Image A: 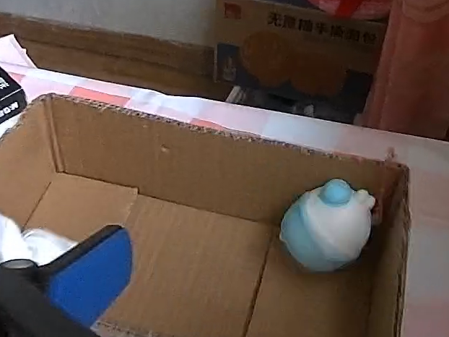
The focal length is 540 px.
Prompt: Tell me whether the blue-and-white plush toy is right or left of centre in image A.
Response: right

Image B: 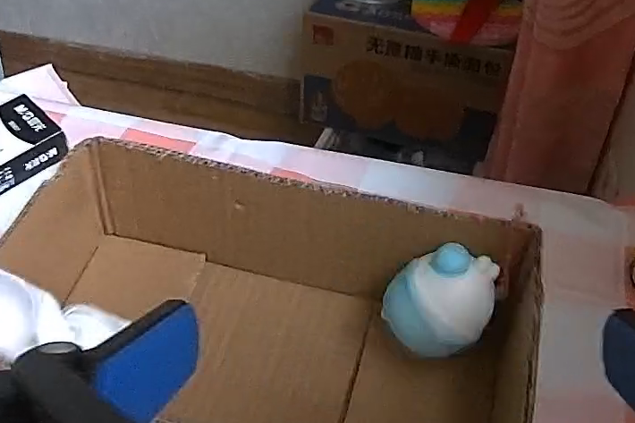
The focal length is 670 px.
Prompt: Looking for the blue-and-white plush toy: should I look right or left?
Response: right

